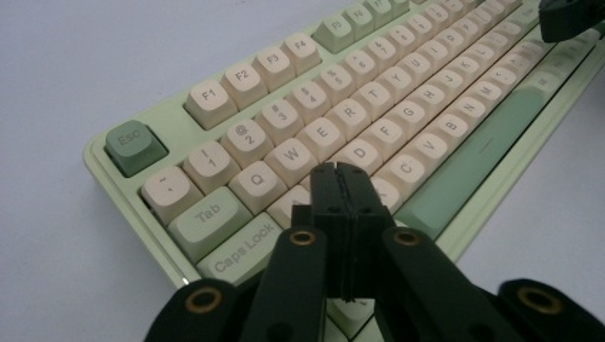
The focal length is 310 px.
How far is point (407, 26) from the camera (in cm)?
18.7
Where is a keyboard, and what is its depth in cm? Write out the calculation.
Pixel: (423, 91)
Edge pixels: (88, 165), (566, 112)
Apparent size = √((566 - 88)² + (165 - 112)²) = 481 px
Physical size ≈ 24.5 cm
Depth = focal length · physical size / apparent size = 310 · 24.5 / 481 = 15.8 cm
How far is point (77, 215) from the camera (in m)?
0.14
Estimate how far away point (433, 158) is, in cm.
13.9
